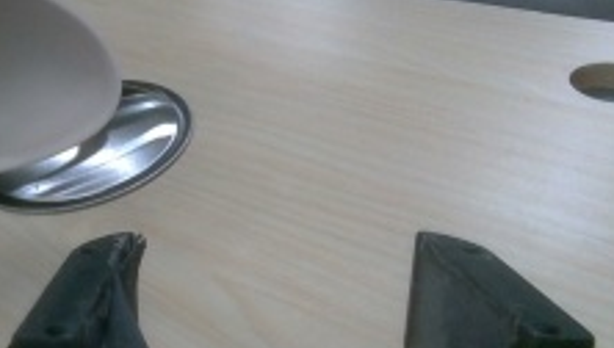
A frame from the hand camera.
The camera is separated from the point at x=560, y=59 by 0.411 metres.
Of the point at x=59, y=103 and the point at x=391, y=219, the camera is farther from the point at x=391, y=219.
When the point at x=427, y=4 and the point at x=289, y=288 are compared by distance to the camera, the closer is the point at x=289, y=288.
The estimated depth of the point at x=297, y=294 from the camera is 0.270 metres.
